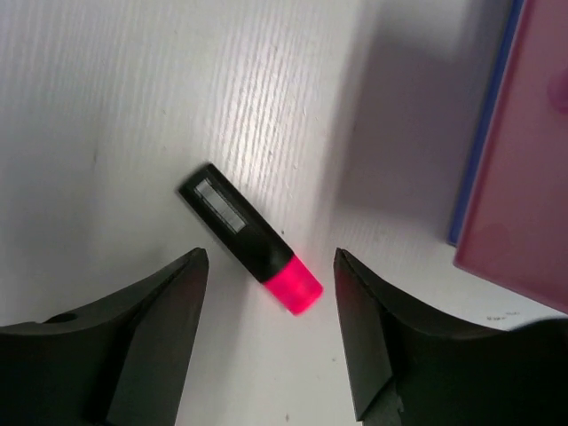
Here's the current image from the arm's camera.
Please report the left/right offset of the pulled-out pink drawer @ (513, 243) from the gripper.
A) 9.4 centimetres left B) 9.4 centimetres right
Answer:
B
